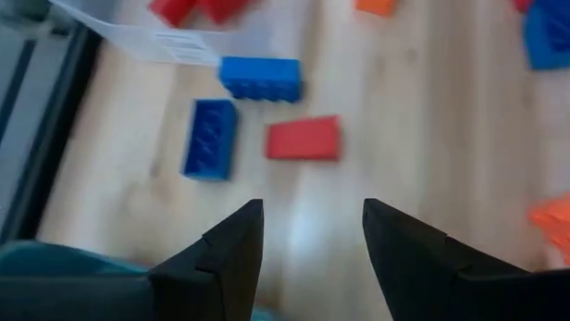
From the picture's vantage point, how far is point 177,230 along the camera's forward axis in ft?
0.801

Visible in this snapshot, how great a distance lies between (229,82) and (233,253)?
0.196m

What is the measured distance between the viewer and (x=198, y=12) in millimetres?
287

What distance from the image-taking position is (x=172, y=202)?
0.251m

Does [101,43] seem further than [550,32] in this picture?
Yes

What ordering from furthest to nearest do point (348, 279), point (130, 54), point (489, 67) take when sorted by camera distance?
point (130, 54), point (489, 67), point (348, 279)

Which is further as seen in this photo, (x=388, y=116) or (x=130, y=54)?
(x=130, y=54)

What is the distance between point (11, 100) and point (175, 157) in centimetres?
19.8

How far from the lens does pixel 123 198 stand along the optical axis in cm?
26.0

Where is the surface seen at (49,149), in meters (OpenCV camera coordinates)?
(-0.216, -0.010, 0.272)

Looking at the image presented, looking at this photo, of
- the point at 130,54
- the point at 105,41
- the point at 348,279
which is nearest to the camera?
the point at 348,279

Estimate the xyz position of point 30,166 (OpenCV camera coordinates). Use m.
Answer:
(-0.228, 0.006, 0.265)

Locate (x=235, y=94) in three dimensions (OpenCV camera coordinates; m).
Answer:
(-0.042, -0.056, 0.257)

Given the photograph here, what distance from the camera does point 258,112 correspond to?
0.853ft

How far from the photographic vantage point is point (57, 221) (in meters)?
0.264

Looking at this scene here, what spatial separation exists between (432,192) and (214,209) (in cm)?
16.9

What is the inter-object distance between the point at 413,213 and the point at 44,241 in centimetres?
31.0

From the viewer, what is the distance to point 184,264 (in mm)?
61

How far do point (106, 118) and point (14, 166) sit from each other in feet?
0.321

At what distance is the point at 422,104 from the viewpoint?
238 mm

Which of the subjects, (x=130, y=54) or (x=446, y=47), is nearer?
(x=446, y=47)

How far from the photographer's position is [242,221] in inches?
3.32

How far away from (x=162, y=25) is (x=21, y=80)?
0.161m
